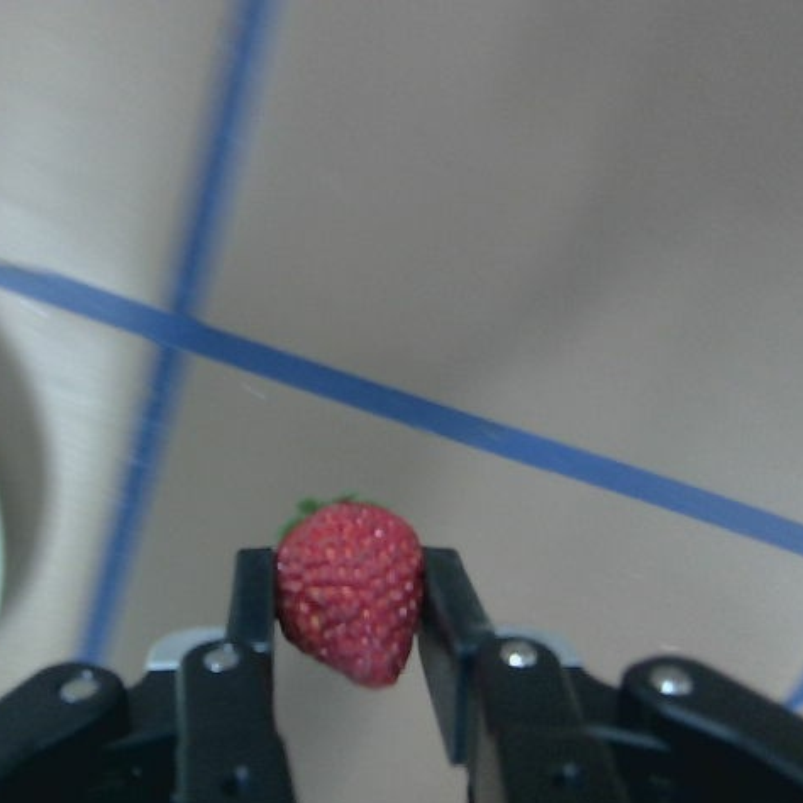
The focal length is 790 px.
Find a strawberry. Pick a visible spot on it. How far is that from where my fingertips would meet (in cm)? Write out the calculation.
Where the fingertips would meet: at (348, 596), depth ≈ 15.9 cm
Strawberry: at (348, 559), depth ≈ 14.4 cm
Forward = object depth − fingertip depth = 14.4 − 15.9 = -1.5 cm
Right of the fingertips ≈ -0.1 cm
Down from the fingertips ≈ -1.0 cm
Total distance = √(forward² + right² + down²) = √((-1.5)² + (-0.1)² + (-1.0)²) = 1.8 cm
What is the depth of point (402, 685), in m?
0.27
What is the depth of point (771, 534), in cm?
25.0
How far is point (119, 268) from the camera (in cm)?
22.4
